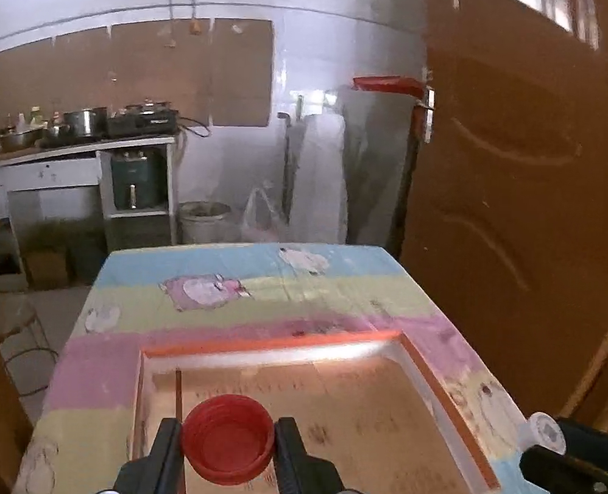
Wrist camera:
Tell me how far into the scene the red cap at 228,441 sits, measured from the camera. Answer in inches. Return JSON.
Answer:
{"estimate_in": 4.1}
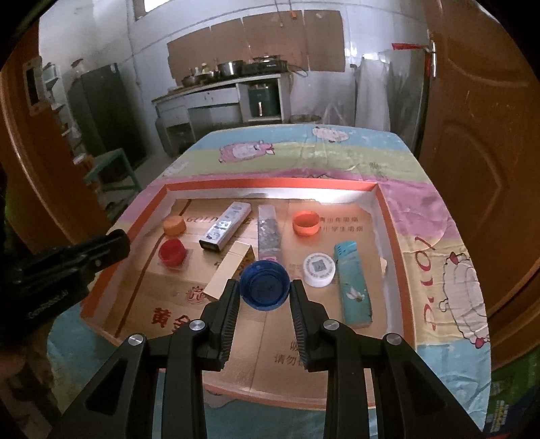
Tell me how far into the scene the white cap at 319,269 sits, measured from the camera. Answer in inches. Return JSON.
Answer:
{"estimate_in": 6.7}
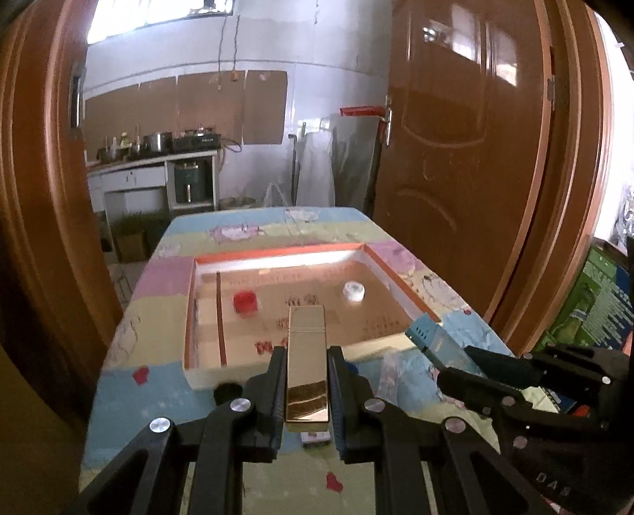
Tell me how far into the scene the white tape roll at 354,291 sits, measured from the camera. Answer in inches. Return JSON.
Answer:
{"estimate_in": 14.4}
